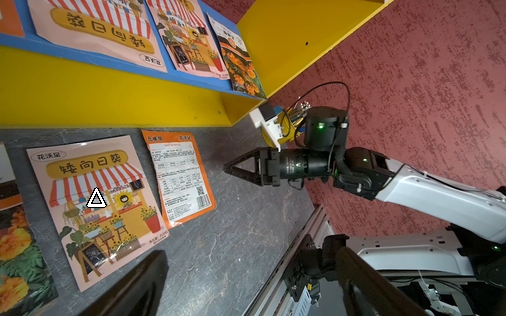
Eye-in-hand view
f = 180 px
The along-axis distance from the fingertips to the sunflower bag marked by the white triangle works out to 13.5 centimeters.
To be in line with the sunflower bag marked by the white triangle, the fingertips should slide 21.6 centimeters left.
